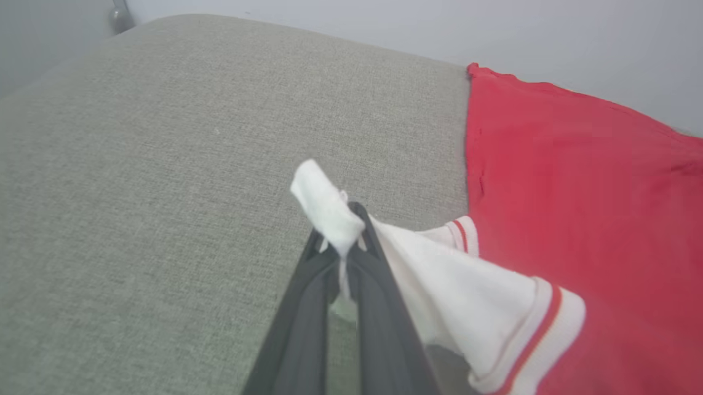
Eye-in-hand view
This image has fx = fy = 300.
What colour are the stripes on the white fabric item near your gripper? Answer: The stripes are red.
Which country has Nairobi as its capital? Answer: Kenya
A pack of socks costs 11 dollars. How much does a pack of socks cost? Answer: 11 dollars
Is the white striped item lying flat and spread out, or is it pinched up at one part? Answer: It is pinched up at one part, between your gripper's fingers.
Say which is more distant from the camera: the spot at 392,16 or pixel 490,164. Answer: spot at 392,16
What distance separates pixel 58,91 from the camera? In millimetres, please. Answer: 228
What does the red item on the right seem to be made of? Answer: Fabric
